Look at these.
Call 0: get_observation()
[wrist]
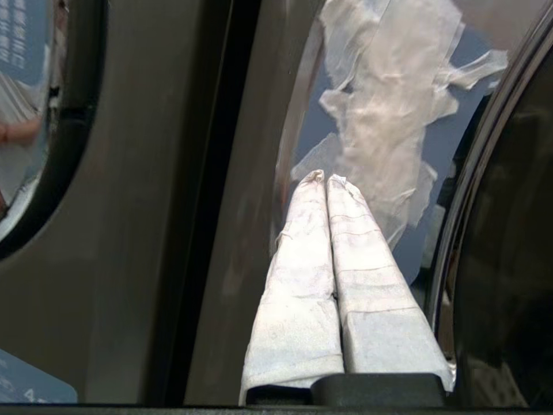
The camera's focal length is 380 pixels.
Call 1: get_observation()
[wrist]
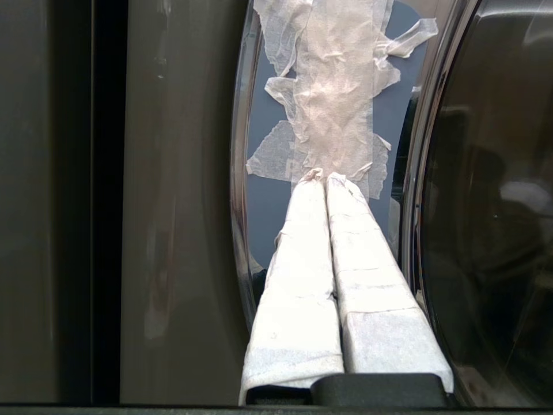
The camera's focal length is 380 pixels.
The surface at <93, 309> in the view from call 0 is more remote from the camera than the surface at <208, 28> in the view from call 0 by 3.8 in.
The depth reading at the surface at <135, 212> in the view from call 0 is 11.3 in.
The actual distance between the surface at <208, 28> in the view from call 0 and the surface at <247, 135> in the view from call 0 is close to 2.6 in.
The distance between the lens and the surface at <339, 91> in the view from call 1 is 7.0 in.
